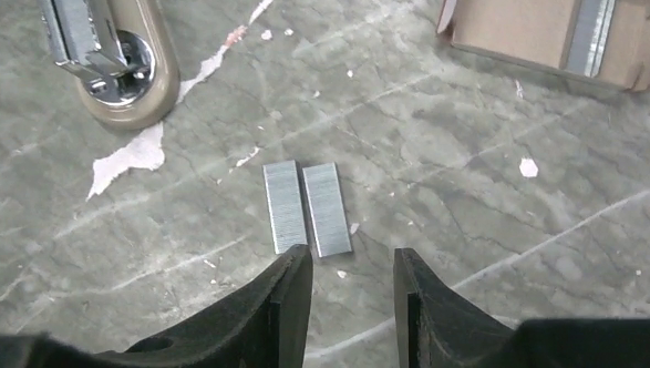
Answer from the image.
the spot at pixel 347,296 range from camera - 0.177 metres
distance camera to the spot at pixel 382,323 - 0.175 metres
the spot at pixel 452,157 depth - 0.177 metres
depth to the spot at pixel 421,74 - 0.181 metres
